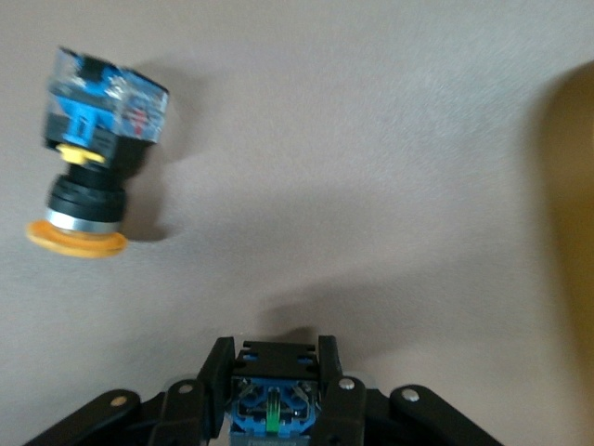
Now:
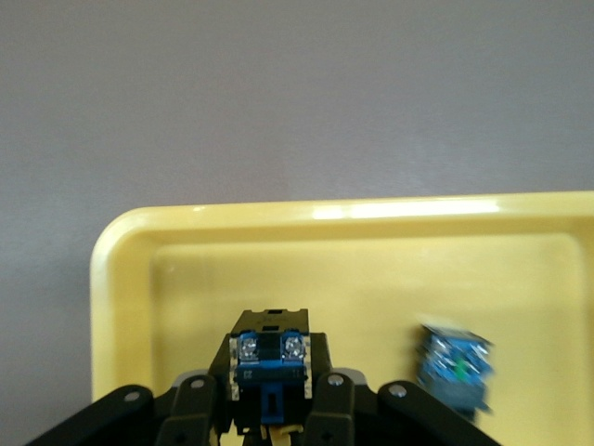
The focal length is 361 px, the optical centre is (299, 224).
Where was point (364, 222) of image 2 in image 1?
out of view
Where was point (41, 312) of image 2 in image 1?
[445, 246]
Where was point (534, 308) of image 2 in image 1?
out of view
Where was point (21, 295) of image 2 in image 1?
[409, 228]
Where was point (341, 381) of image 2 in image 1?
on the gripper
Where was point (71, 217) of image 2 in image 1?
[462, 95]
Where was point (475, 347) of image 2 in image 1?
out of view
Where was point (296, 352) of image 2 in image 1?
moved
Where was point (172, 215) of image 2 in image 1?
out of view
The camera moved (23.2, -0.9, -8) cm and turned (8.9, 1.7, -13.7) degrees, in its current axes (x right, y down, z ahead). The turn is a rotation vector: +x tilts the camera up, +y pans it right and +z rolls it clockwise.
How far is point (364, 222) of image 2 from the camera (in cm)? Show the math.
Same point in image 1: out of view, so can't triangulate
Depth by eye ≈ 20.8 cm
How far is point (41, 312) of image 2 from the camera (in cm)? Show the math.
Same point in image 1: (445, 246)
Lens distortion: small
With the camera's turn undone = (445, 246) rotated by (-8.9, -1.7, 13.7) degrees = (421, 336)
Disparity in x = 421 − 41 = 380 px
Pixels from centre = 421 − 299 = 122 px
Depth = (focal length × move right − pixels from centre × move ahead) ÷ disparity = (361 × 23.2 − 122 × (-8)) ÷ 380 = (8375.2 − (-976)) ÷ 380 = 9351.2 ÷ 380 = 24.6 cm
